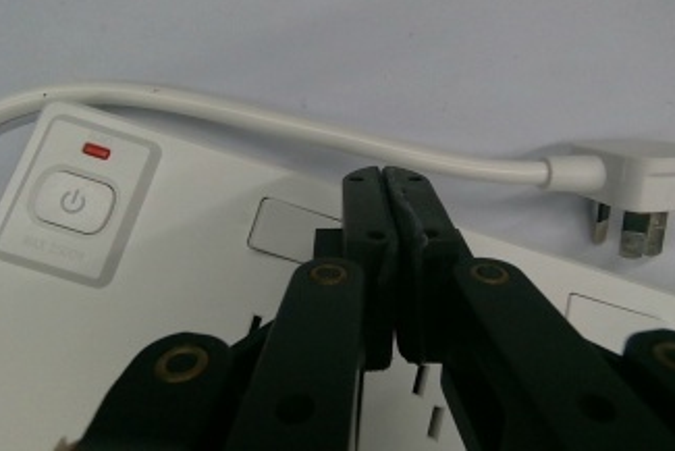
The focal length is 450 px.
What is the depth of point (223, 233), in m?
0.116
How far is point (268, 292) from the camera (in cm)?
11.5
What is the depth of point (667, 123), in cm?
16.7
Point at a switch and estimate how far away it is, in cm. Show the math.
Pixel: (73, 202)
Endpoints: (38, 191), (109, 214)
Apparent size = sqrt((109 - 38)^2 + (214 - 191)^2) = 75 px
Actual size: about 1.8 cm
Distance = focal length * actual size / apparent size = 450 * 1.8 / 75 = 10.8 cm
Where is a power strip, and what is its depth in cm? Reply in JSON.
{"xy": [148, 240], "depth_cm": 11.4}
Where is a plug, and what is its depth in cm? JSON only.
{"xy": [667, 177], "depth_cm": 12.5}
